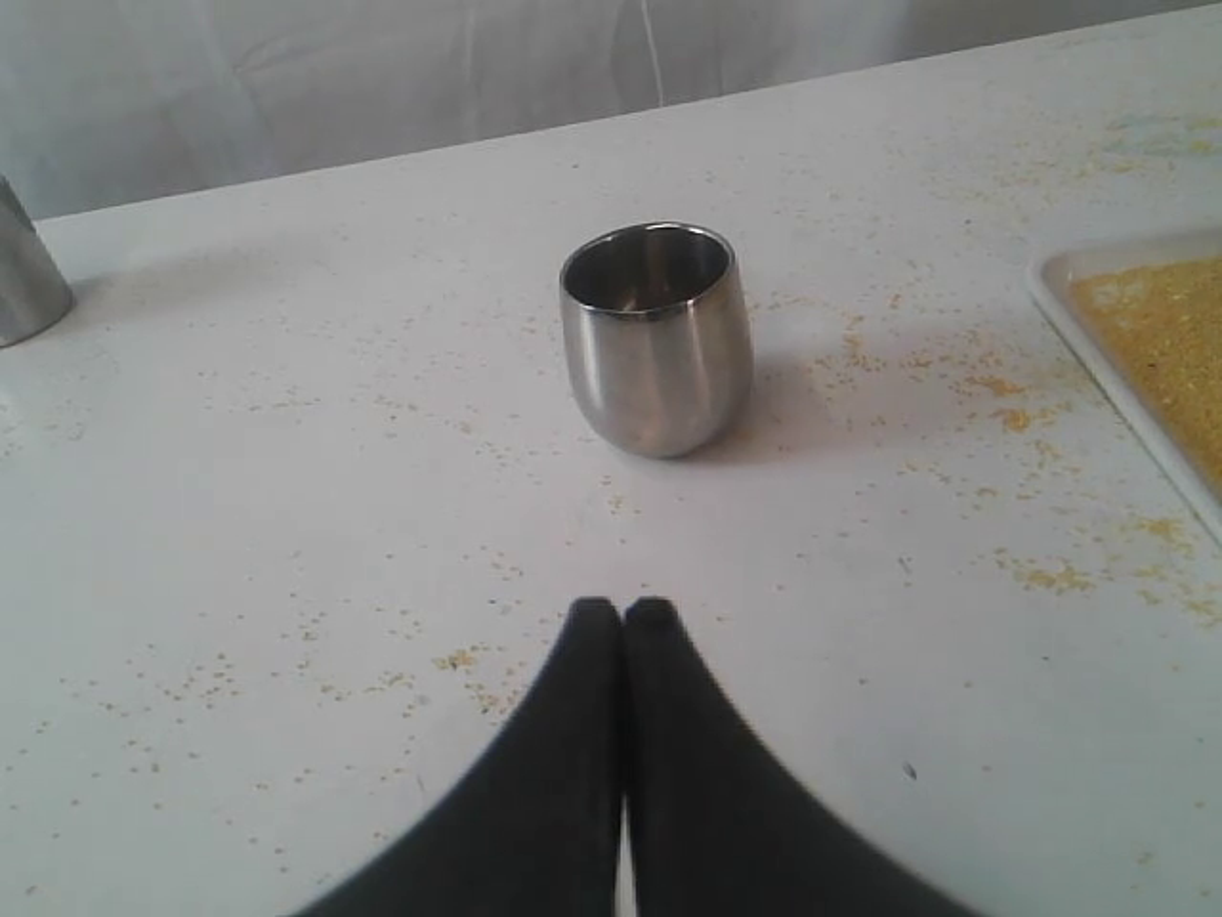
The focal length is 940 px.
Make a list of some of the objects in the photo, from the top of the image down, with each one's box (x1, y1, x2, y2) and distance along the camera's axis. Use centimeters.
stainless steel cup: [559, 224, 752, 458]; 32.5 cm
white tray: [1027, 227, 1222, 544]; 42.9 cm

